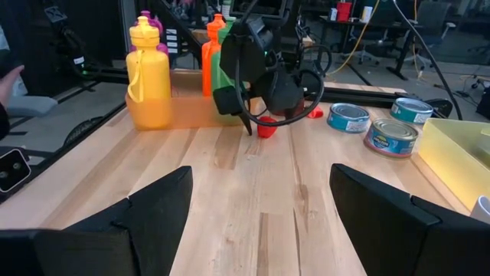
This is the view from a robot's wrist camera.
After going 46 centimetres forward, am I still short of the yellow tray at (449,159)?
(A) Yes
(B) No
B
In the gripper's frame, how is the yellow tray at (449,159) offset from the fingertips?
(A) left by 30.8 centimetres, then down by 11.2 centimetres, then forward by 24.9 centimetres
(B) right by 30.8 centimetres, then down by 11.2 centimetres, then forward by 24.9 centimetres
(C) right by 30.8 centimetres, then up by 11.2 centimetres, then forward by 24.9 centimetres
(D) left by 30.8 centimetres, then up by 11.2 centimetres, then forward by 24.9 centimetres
B
